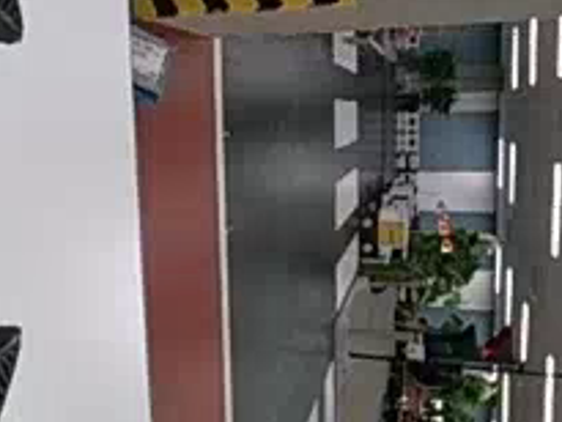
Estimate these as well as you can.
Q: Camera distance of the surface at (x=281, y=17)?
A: 2.29 m.
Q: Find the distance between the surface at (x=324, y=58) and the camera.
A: 5.97 m.
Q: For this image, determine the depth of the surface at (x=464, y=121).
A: 12.47 m.
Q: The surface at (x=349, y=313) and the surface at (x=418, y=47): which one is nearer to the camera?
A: The surface at (x=349, y=313).
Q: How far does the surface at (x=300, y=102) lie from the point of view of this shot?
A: 4.94 m.
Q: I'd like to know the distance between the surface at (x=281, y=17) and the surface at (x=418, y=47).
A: 11.33 m.
